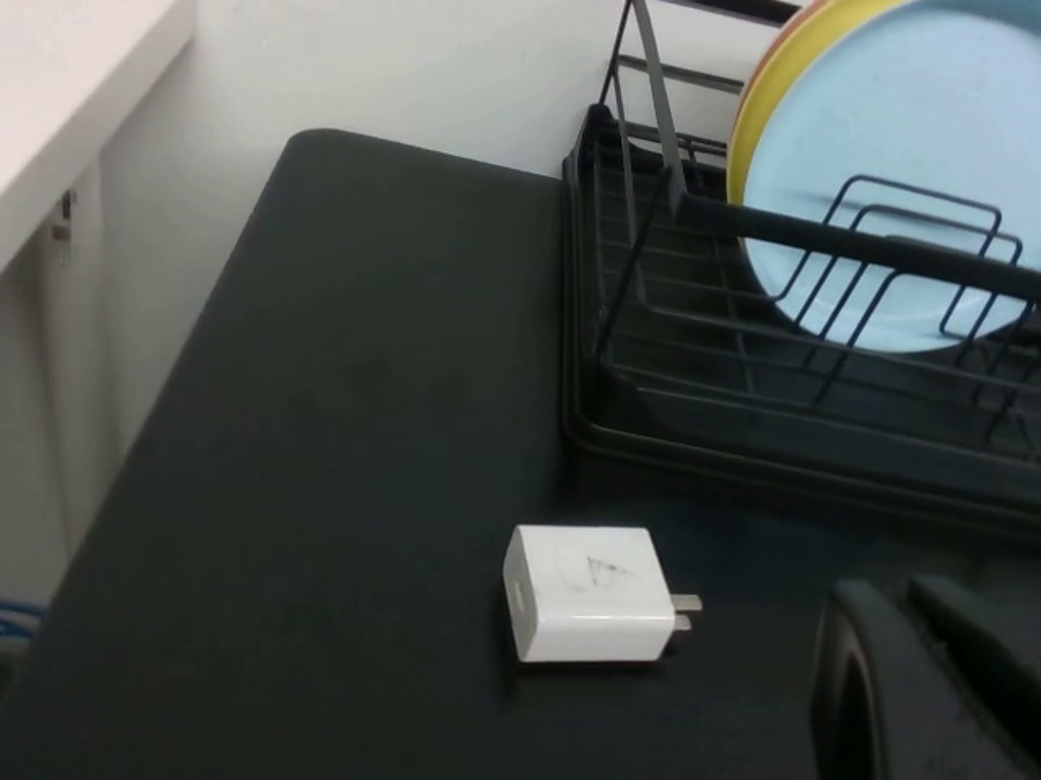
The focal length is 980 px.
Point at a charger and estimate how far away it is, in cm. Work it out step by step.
Position in the image: (586, 597)
Edges: (601, 527), (601, 662)
Size in pixels = 662 − 527 = 135 px
Physical size ≈ 5.1 cm
Depth = focal length × physical size / size in pixels = 980 × 5.1 / 135 = 37.0 cm
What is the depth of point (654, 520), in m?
0.436
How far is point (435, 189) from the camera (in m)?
0.639
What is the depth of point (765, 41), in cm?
63.8
